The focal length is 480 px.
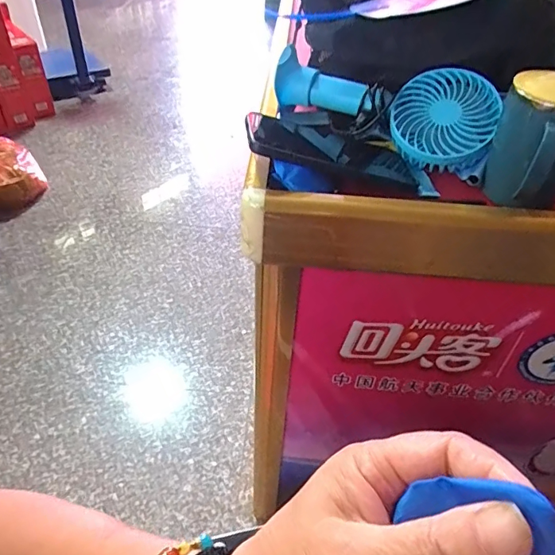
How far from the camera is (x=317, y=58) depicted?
1.977 ft

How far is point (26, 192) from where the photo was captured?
1.395m

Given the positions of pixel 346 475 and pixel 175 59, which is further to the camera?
pixel 175 59

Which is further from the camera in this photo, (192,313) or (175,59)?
(175,59)

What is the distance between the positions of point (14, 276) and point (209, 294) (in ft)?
1.670

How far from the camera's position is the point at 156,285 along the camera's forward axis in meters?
1.252

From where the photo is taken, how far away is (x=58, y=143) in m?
1.623

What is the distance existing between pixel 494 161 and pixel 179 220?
3.648 ft

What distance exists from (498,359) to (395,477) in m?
0.387

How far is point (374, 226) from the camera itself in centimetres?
39.2

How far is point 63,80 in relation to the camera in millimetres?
1753

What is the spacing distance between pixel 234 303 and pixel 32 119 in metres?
1.148

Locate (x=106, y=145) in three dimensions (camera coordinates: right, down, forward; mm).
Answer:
(-596, -458, 1653)

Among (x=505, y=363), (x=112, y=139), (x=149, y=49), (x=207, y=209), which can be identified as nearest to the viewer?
(x=505, y=363)

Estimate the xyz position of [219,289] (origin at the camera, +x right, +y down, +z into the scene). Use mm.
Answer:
(-154, 33, 1255)

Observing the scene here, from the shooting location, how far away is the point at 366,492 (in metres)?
0.182

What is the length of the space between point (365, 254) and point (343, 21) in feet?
0.870

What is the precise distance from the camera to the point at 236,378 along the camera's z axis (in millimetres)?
1069

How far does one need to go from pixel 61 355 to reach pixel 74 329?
73 millimetres

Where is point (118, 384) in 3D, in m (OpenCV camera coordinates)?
(-0.348, 0.234, 1.041)

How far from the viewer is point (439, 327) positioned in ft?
1.613

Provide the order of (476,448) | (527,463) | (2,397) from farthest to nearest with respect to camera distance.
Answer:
(2,397), (527,463), (476,448)

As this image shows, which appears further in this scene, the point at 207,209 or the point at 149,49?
the point at 149,49
